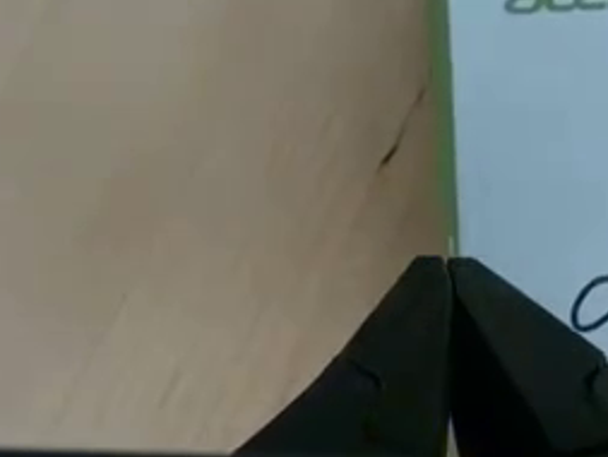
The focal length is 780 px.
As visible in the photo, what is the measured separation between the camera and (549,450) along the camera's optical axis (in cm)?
6.1

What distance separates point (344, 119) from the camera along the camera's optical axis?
12.4 cm

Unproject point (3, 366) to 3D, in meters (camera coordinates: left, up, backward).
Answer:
(0.049, -0.022, -0.134)

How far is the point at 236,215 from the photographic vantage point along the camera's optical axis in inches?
5.02

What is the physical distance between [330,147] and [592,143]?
4.0cm

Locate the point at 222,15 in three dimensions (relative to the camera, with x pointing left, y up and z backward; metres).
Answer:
(0.013, 0.033, -0.120)

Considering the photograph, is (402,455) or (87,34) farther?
(87,34)

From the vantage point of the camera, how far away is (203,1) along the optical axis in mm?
120

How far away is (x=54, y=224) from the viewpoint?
0.128 m

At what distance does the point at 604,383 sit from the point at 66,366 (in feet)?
0.305

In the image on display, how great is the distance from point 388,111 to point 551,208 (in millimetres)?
30

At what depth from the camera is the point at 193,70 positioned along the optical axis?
12.2 centimetres

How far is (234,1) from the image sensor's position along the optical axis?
0.393 ft

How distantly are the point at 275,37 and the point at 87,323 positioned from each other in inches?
2.20

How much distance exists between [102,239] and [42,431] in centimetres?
3.5

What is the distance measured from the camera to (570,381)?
6.9 cm

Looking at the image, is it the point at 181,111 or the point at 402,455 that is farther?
the point at 181,111

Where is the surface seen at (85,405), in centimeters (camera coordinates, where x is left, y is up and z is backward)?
(3.6, -2.9, -13.5)

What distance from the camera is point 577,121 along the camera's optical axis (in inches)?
4.21
